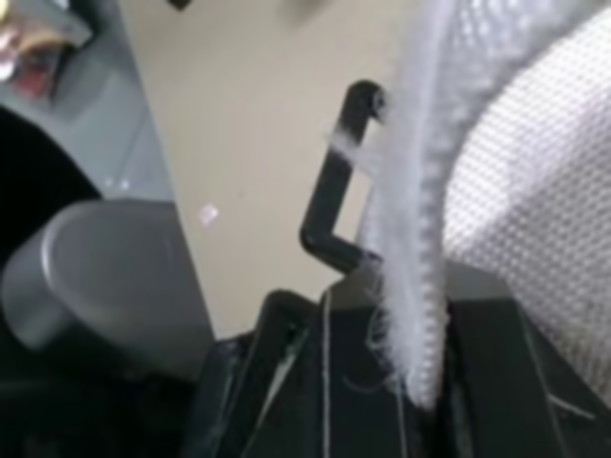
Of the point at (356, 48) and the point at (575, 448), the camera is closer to the point at (575, 448).
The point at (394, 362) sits 3 inches from the camera.
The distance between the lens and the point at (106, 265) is 16 inches.
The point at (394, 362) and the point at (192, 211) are 6 inches apart.
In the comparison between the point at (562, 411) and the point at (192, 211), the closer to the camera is the point at (562, 411).
